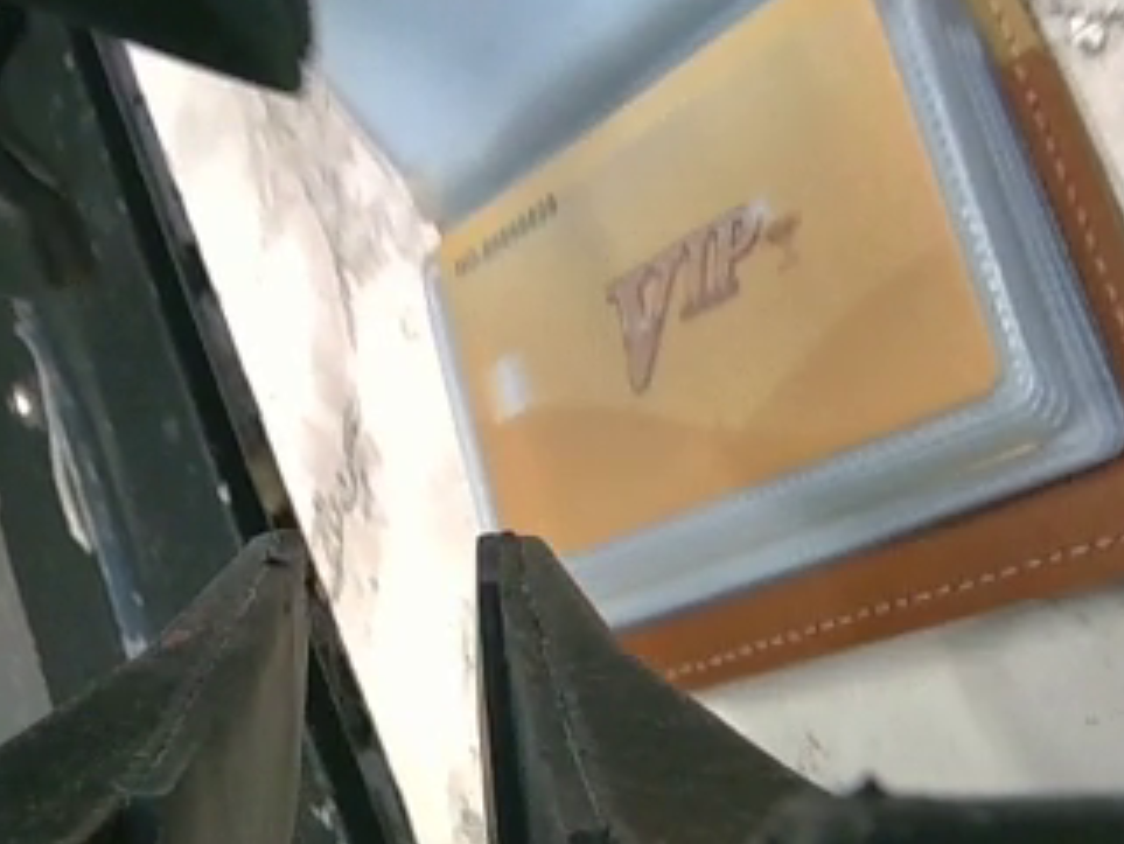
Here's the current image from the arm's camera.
In the real world, how wide is the tan card near (x=716, y=295)?
Answer:
around 0.053 meters
